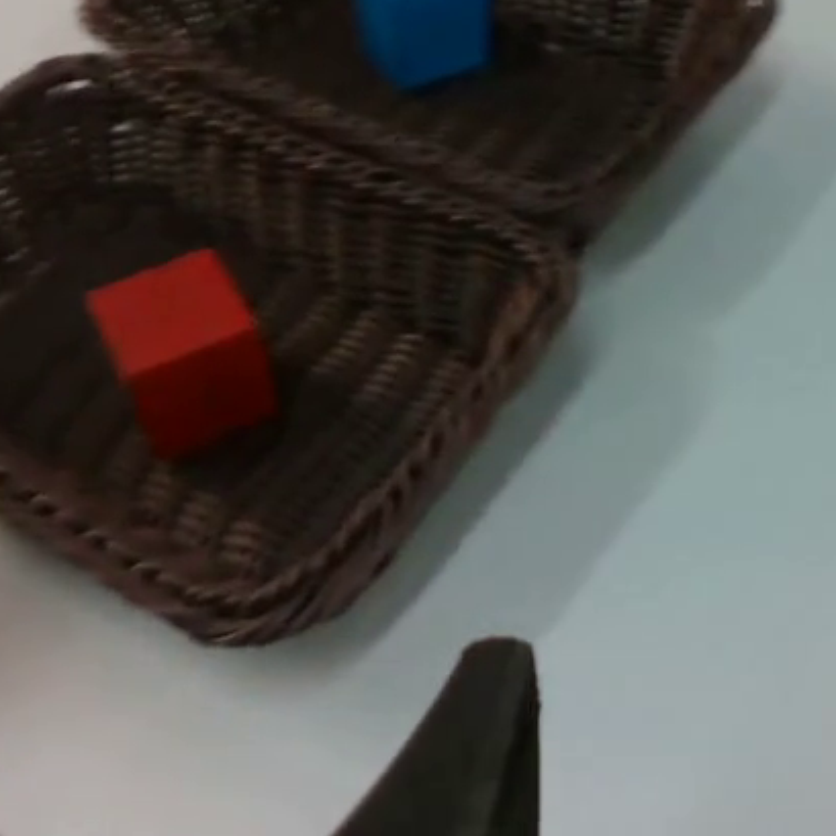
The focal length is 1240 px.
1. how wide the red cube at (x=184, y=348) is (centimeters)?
4.8
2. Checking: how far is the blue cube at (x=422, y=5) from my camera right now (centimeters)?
58.4
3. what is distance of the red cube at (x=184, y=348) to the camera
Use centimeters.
44.4
